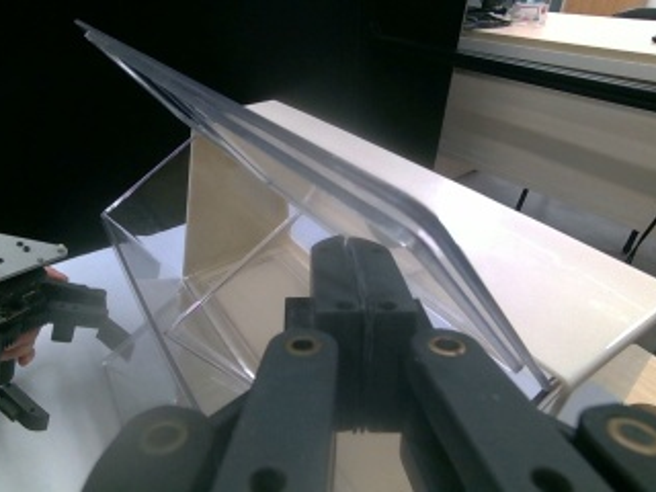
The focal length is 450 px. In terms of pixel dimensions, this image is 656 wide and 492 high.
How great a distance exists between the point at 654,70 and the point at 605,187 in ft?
1.235

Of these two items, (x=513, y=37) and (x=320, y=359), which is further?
(x=513, y=37)

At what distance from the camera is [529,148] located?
64.83 inches

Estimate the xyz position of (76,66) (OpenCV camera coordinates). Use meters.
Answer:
(-0.566, -0.405, 0.972)

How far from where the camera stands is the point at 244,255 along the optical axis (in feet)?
1.217

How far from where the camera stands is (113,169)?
112.6 cm

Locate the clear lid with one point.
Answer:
(304, 154)

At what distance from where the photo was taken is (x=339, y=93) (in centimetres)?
133.9

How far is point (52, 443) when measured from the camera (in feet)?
1.205

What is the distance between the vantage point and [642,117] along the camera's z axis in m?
1.309

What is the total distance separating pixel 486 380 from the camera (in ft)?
0.205

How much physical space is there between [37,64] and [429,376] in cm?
115.6

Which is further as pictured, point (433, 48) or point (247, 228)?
point (433, 48)

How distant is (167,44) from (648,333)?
1122 millimetres

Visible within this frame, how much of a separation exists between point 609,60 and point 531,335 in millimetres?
1503

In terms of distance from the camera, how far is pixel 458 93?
1801 millimetres

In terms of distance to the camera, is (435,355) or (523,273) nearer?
(435,355)

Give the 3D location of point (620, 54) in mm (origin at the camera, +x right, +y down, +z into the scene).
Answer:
(830, -546, 1299)
